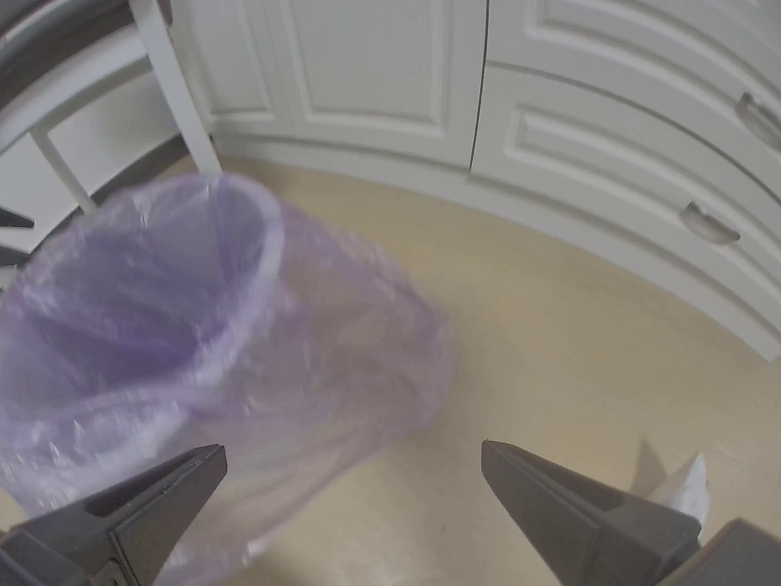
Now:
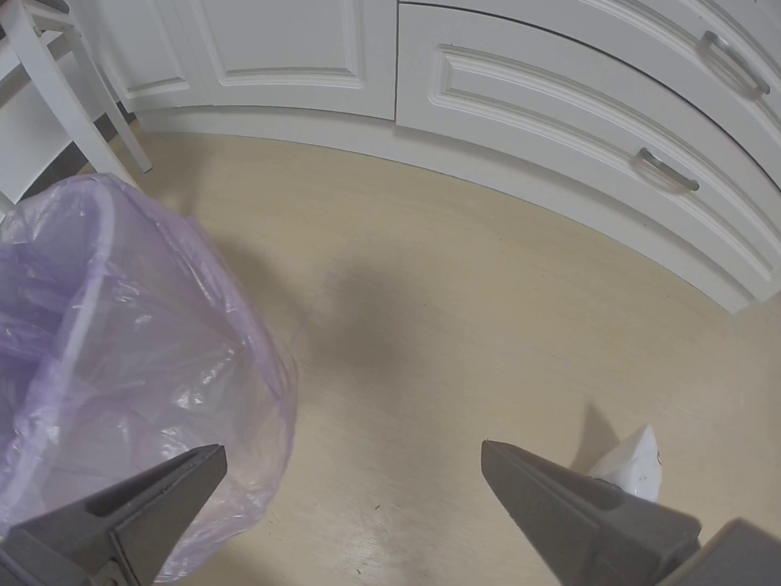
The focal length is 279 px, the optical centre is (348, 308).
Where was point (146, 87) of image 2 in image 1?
[230, 113]
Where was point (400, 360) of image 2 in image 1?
[473, 388]
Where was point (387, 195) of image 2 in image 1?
[458, 236]
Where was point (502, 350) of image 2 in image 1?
[565, 385]
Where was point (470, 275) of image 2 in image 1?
[536, 314]
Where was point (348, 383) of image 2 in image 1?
[422, 405]
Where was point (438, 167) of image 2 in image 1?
[505, 214]
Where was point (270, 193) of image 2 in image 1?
[348, 224]
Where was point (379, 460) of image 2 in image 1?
[448, 482]
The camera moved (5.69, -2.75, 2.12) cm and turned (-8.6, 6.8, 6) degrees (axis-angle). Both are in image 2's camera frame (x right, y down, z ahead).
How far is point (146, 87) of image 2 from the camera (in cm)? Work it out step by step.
Match in image 1: (230, 113)
Lens distortion: too large to triangulate
Depth ≈ 47.6 cm
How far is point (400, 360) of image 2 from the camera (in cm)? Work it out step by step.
Match in image 1: (473, 388)
Lens distortion: too large to triangulate
Depth ≈ 31.4 cm
